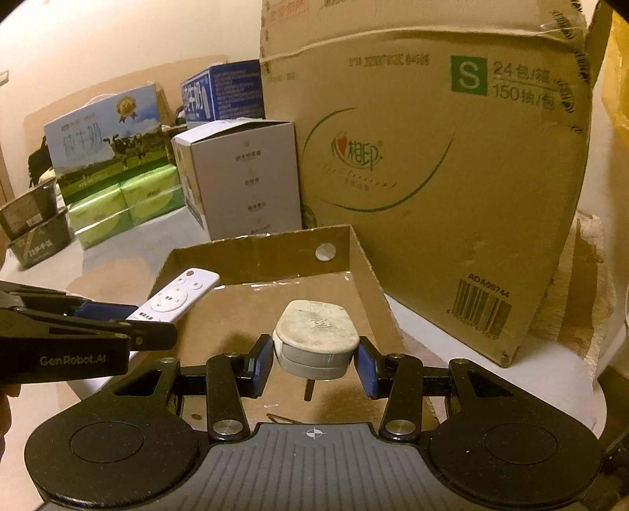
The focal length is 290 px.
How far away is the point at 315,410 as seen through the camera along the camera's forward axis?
222mm

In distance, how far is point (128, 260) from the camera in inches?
17.31

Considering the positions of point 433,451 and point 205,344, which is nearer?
point 433,451

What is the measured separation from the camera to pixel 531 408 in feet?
0.175

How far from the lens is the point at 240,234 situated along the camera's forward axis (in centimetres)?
36.4

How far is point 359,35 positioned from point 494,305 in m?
0.266

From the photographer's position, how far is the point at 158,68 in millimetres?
1240

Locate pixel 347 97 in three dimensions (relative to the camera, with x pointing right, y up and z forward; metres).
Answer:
(0.033, 0.168, 0.247)

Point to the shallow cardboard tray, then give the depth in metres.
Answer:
(366,275), 0.284 metres

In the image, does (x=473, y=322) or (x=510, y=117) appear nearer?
(x=510, y=117)

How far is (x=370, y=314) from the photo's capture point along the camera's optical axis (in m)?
0.285

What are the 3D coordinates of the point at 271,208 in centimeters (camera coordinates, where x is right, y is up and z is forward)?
(-5.4, 8.2, 37.4)

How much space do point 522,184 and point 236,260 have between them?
0.977ft

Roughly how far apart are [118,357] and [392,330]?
186 millimetres

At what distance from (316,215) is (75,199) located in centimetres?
54.9

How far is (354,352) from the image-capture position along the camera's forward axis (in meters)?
0.129

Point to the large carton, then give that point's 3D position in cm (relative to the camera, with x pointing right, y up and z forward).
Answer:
[433,177], at (9.7, 7.7, 21.6)

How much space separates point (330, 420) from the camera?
21.4cm

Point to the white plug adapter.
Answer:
(317, 338)

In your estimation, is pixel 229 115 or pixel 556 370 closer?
pixel 556 370
